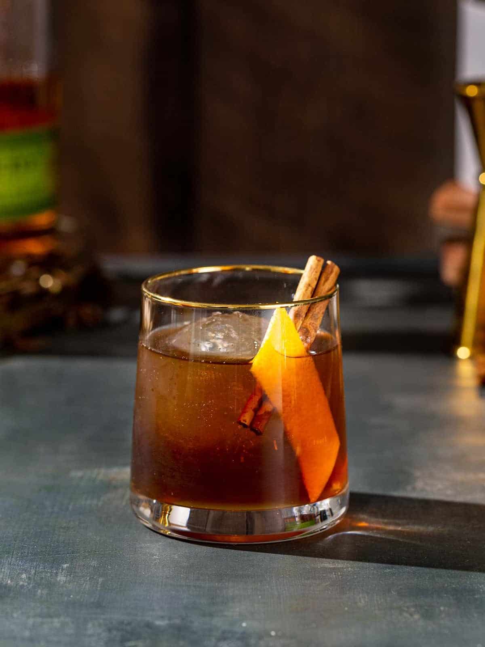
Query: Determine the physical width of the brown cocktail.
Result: 3.3 inches
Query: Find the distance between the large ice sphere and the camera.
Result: 22.8 inches
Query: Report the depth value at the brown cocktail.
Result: 22.8 inches
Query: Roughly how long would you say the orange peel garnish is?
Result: 3.0 inches
